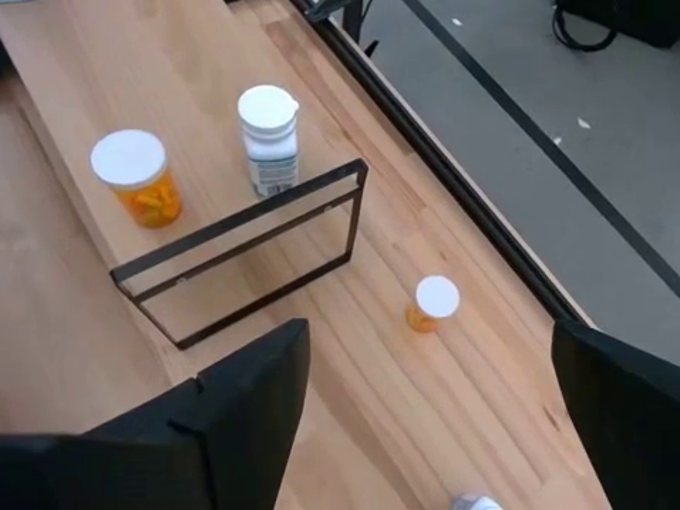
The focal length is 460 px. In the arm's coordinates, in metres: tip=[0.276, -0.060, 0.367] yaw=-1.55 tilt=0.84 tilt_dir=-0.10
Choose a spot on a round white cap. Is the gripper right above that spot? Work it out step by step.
Round white cap: at (436, 290)
Spot straight below the gripper: (349, 454)
Error right in the image ≈ 0.076 m
Error up in the image ≈ 0.149 m
Image right, in the arm's axes = (cos(yaw), sin(yaw)) = (cos(-1.55), sin(-1.55)) = (0.021, -1.000)
Image up, in the arm's axes = (-sin(yaw), cos(yaw)) = (1.000, 0.021)
Move = error right · image right + error up · image up = 0.076 · (0.021, -1.000) + 0.149 · (1.000, 0.021) = (0.151, -0.073) m
Target = tip + move = (0.276, -0.060) + (0.151, -0.073) = (0.427, -0.133) m
Distance to move = √(0.151² + (-0.073)²) = 0.168 m
Lined up (within 0.02 m)? 0.168 ≥ 0.02, so no
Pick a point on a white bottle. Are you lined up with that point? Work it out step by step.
White bottle: at (269, 107)
Spot straight below the gripper: (349, 454)
Error right in the image ≈ -0.079 m
Error up in the image ≈ 0.204 m
Image right, in the arm's axes = (cos(yaw), sin(yaw)) = (cos(-1.55), sin(-1.55)) = (0.021, -1.000)
Image up, in the arm's axes = (-sin(yaw), cos(yaw)) = (1.000, 0.021)
Move = error right · image right + error up · image up = -0.079 · (0.021, -1.000) + 0.204 · (1.000, 0.021) = (0.202, 0.083) m
Target = tip + move = (0.276, -0.060) + (0.202, 0.083) = (0.478, 0.023) m
Distance to move = √(0.202² + 0.083²) = 0.218 m
Lined up (within 0.02 m)? 0.218 ≥ 0.02, so no
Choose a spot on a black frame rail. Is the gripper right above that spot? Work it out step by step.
Black frame rail: at (354, 168)
Spot straight below the gripper: (349, 454)
Error right in the image ≈ -0.016 m
Error up in the image ≈ 0.199 m
Image right, in the arm's axes = (cos(yaw), sin(yaw)) = (cos(-1.55), sin(-1.55)) = (0.021, -1.000)
Image up, in the arm's axes = (-sin(yaw), cos(yaw)) = (1.000, 0.021)
Move = error right · image right + error up · image up = -0.016 · (0.021, -1.000) + 0.199 · (1.000, 0.021) = (0.199, 0.020) m
Target = tip + move = (0.276, -0.060) + (0.199, 0.020) = (0.475, -0.040) m
Distance to move = √(0.199² + 0.020²) = 0.200 m
Lined up (within 0.02 m)? 0.200 ≥ 0.02, so no
